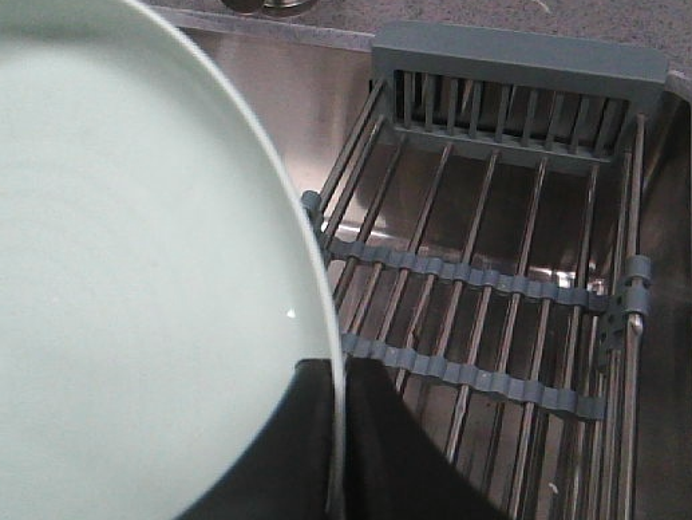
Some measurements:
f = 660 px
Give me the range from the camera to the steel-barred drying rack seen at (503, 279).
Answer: 0.365 m
